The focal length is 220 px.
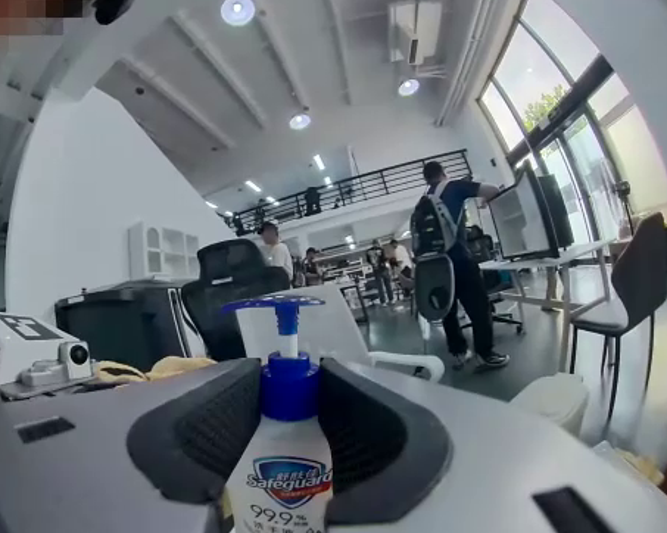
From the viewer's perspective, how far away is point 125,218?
1771 millimetres

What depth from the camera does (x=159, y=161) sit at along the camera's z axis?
237.3 centimetres

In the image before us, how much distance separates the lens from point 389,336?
3.092m

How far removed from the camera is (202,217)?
319.1 cm

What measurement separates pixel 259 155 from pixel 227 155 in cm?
103.1

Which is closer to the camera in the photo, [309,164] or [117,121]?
[117,121]

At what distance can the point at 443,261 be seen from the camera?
1.493 meters

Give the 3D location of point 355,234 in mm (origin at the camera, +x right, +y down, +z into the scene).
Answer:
(632, -884, 6285)

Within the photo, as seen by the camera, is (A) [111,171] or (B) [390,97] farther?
(B) [390,97]

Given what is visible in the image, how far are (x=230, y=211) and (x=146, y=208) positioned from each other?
4.468m

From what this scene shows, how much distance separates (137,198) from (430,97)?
24.114ft

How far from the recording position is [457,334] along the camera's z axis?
66.41 inches

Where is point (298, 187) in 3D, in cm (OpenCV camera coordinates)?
(-98.9, -230.6, 619.3)

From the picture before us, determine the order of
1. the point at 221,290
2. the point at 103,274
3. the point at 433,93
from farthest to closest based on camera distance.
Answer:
1. the point at 433,93
2. the point at 103,274
3. the point at 221,290

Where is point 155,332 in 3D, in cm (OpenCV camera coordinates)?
(-81.3, 32.7, 81.8)

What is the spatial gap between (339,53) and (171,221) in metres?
5.080

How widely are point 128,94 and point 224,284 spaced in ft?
19.308

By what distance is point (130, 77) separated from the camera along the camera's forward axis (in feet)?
8.100

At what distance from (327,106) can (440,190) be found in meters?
5.596

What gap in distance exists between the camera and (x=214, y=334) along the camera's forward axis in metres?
0.890

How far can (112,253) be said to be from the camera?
1565 mm

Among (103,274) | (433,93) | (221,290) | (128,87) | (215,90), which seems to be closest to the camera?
(221,290)
